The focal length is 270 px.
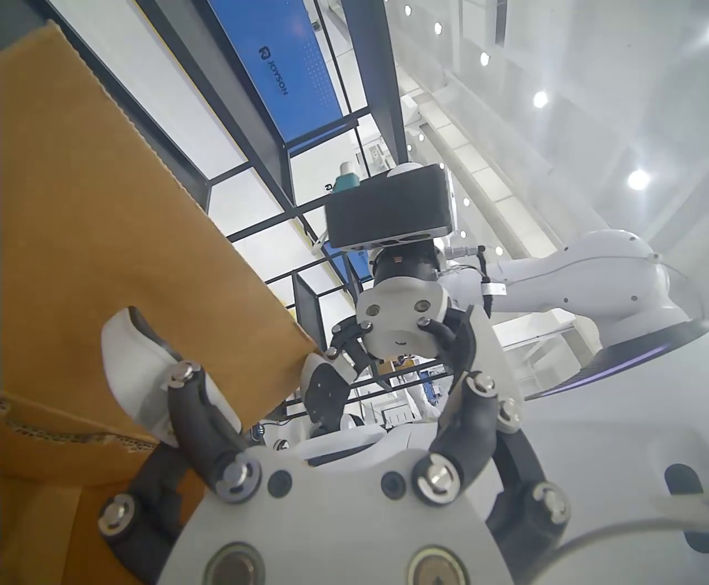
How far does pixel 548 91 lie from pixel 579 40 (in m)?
0.728

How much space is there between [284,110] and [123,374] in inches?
118.28

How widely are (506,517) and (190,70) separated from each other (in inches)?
26.46

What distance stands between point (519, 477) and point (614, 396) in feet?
0.945

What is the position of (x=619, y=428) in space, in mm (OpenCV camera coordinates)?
(261, 122, 224)

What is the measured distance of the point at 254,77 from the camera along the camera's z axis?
2184mm

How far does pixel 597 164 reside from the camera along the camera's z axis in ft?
9.972

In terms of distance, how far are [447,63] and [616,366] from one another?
18.749 ft

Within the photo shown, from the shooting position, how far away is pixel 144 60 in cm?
165.3

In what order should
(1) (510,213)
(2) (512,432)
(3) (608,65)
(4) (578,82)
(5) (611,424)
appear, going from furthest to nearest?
(1) (510,213) → (4) (578,82) → (3) (608,65) → (5) (611,424) → (2) (512,432)

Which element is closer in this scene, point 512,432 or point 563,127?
point 512,432

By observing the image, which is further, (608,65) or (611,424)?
(608,65)

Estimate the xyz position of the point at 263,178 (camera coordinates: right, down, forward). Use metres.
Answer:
(-0.189, -0.295, 0.654)

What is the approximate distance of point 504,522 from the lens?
6.2 cm

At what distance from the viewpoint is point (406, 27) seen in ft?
13.900

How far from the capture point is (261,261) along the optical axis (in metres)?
2.245

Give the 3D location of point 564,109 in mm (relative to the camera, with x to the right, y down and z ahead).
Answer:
(2868, -2386, 3110)

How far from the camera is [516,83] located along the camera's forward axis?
348.1cm

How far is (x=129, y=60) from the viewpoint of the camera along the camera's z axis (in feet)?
5.099

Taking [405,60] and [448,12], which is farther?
[405,60]

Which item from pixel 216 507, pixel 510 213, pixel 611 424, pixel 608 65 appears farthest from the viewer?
pixel 510 213

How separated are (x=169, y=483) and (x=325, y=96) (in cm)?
304.6

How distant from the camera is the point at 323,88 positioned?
237.2 centimetres
